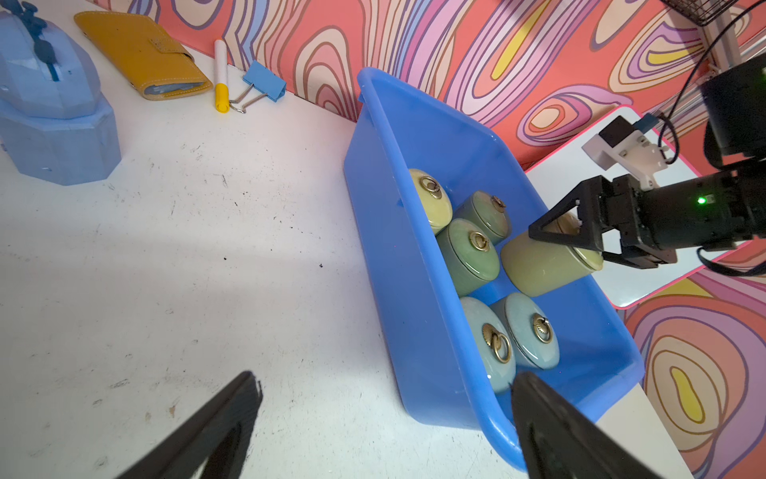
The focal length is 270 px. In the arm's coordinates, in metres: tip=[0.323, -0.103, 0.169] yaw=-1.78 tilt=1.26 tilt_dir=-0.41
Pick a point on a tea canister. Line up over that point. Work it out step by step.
Tea canister: pixel (539, 265)
Where the gripper would land: (271, 441)
Error right in the picture ≈ 0.260 m
Error up in the picture ≈ 0.177 m
Picture right, in the arm's axes = (cos(yaw), sin(yaw)) = (cos(-1.78), sin(-1.78)) = (-0.208, -0.978)
Picture up, in the arm's axes = (-sin(yaw), cos(yaw)) = (0.978, -0.208)
Move = error right · picture right + error up · picture up = 0.260 · (-0.208, -0.978) + 0.177 · (0.978, -0.208) = (0.119, -0.291) m
Goal = tip + move = (0.323, -0.103) + (0.119, -0.291) = (0.442, -0.394) m
Distance to move = √(0.119² + (-0.291)²) = 0.314 m
Lined up to begin with (within 0.02 m)? 0.314 ≥ 0.02, so no
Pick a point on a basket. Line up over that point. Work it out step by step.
Basket: pixel (414, 332)
Where the gripper would land: (271, 441)
Error right in the picture ≈ 0.085 m
Error up in the picture ≈ 0.071 m
Picture right, in the arm's axes = (cos(yaw), sin(yaw)) = (cos(-1.78), sin(-1.78)) = (-0.208, -0.978)
Picture up, in the arm's axes = (-sin(yaw), cos(yaw)) = (0.978, -0.208)
Move = error right · picture right + error up · picture up = 0.085 · (-0.208, -0.978) + 0.071 · (0.978, -0.208) = (0.052, -0.098) m
Goal = tip + move = (0.323, -0.103) + (0.052, -0.098) = (0.375, -0.201) m
Distance to move = √(0.052² + (-0.098)²) = 0.111 m
Lined up to begin with (within 0.02 m)? 0.111 ≥ 0.02, so no
